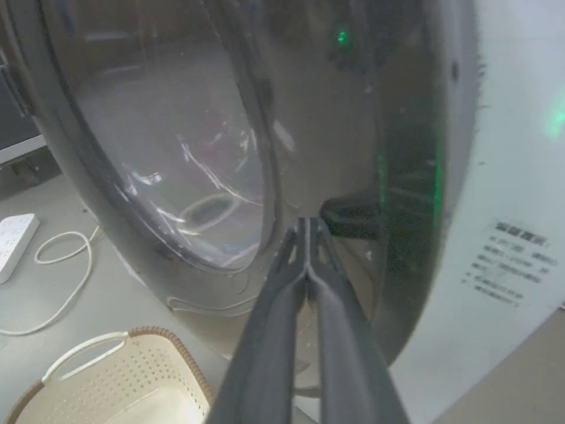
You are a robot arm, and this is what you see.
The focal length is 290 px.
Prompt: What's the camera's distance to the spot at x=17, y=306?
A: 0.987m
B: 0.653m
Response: B

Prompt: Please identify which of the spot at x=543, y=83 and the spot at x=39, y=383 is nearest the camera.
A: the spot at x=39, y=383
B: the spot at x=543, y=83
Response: B

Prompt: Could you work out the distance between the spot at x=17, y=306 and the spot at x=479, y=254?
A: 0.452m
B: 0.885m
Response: B

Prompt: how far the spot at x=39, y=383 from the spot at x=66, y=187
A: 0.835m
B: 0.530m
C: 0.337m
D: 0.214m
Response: A

